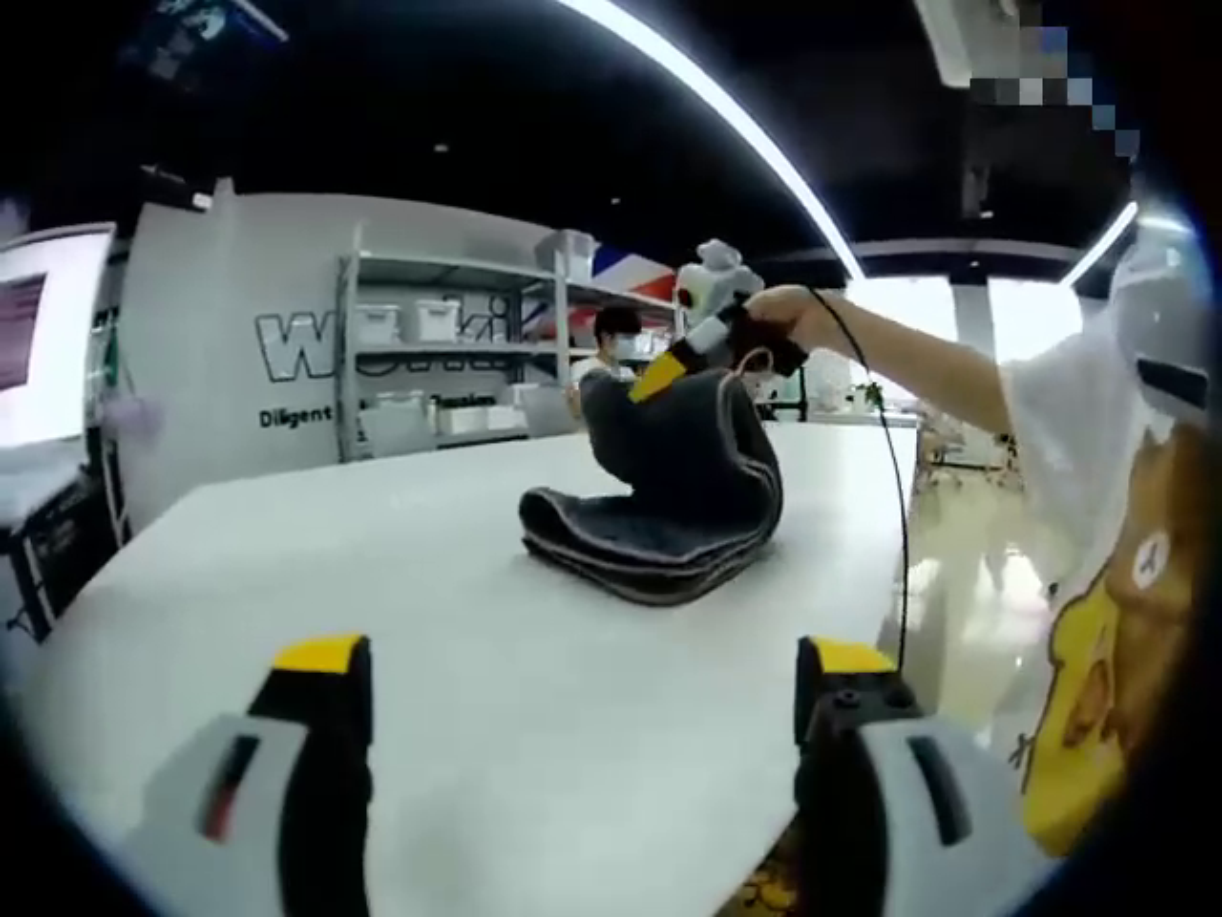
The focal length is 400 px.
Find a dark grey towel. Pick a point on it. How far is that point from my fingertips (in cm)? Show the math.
Where the fingertips would meet: at (591, 612), depth ≈ 12.4 cm
Dark grey towel: at (694, 457), depth ≈ 31.0 cm
Ahead = object depth − fingertip depth = 31.0 − 12.4 = 18.6 cm
Right of the fingertips ≈ 7.7 cm
Down from the fingertips ≈ -5.1 cm
Straight-line distance = √(ahead² + right² + down²) = √(18.6² + 7.7² + (-5.1)²) = 20.8 cm
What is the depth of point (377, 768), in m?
0.11
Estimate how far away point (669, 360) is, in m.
0.32
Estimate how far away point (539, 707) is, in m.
0.16
